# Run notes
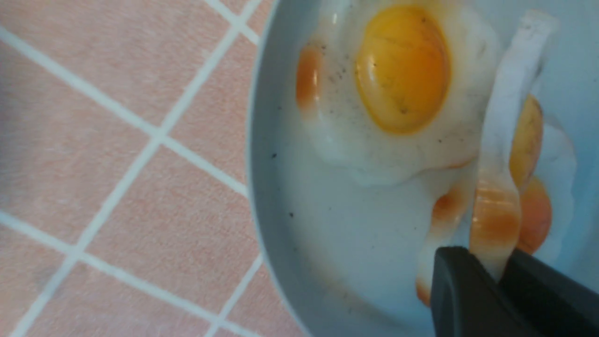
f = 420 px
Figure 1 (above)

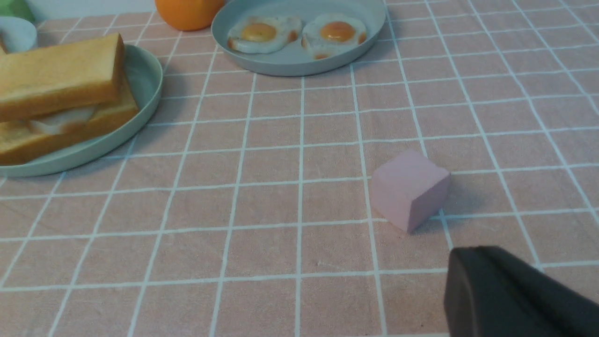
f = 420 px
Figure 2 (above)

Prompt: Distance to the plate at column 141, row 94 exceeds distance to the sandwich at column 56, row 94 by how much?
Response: About 0.064 meters

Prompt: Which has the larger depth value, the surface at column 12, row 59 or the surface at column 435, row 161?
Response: The surface at column 12, row 59

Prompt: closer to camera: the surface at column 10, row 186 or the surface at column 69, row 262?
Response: The surface at column 69, row 262

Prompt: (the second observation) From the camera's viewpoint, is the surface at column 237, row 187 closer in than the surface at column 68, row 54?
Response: Yes

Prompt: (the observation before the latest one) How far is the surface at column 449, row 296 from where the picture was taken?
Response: About 0.092 meters

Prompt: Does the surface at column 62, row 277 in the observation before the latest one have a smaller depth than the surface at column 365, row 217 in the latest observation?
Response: Yes

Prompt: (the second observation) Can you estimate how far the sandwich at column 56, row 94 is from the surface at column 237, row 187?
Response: About 0.168 meters

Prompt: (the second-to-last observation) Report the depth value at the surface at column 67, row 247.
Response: About 0.122 meters

